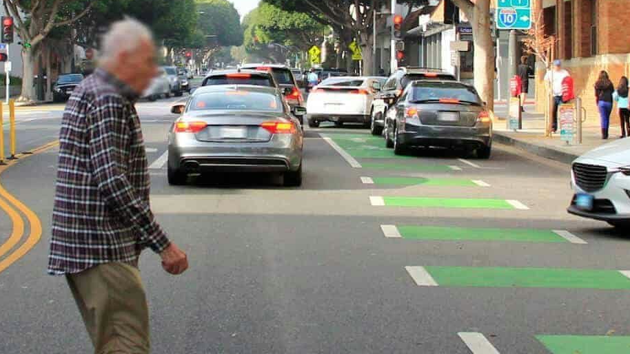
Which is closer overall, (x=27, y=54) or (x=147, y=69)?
(x=147, y=69)

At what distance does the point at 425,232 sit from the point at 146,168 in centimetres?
914

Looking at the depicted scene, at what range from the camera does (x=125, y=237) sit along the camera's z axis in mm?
5231

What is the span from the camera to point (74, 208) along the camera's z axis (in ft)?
17.0

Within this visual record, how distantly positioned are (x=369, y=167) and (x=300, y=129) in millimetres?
3848

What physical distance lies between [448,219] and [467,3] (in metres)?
24.6

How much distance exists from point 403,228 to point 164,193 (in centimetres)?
431

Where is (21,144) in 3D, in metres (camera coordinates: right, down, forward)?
(-6.26, -0.70, 28.32)

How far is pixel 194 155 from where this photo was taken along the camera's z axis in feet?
59.8

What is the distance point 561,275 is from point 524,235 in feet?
9.12

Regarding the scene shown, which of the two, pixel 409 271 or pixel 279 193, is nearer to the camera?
pixel 409 271

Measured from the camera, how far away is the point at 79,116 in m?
5.17

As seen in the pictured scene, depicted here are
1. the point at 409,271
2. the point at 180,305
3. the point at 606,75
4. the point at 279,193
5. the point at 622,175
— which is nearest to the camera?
the point at 180,305

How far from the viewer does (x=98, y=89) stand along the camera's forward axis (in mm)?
5167

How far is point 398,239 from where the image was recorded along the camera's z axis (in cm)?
1367

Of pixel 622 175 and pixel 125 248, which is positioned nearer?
pixel 125 248

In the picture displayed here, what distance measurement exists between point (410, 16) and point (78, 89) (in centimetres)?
7000

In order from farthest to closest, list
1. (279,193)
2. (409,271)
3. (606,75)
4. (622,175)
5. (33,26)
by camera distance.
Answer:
(33,26), (606,75), (279,193), (622,175), (409,271)

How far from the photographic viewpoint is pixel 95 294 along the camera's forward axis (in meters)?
5.20

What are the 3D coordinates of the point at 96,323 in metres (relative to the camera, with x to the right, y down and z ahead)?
(-0.86, 0.58, 5.25)

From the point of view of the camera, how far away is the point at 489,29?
38.5 m

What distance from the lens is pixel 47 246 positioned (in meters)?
12.6

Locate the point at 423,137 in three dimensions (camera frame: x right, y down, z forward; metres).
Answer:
(2.00, -0.73, 25.07)
